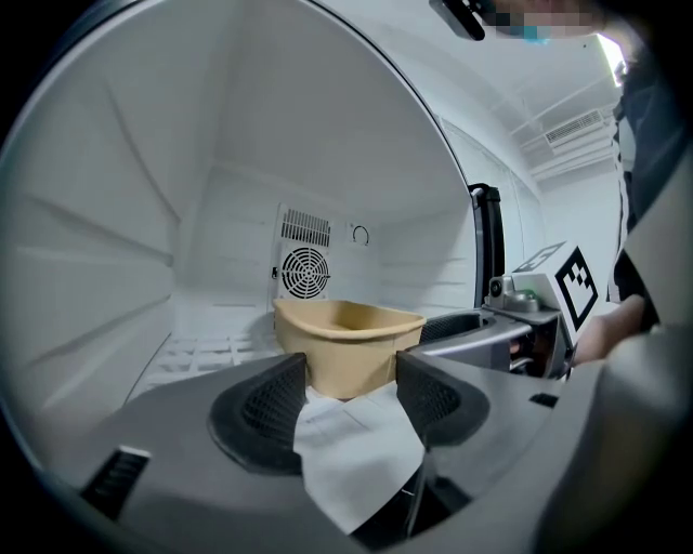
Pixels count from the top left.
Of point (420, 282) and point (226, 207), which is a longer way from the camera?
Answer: I think point (420, 282).
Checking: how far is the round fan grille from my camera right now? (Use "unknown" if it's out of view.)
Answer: 24.8 cm or so.
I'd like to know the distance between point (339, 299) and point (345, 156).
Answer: My estimate is 23.2 cm.
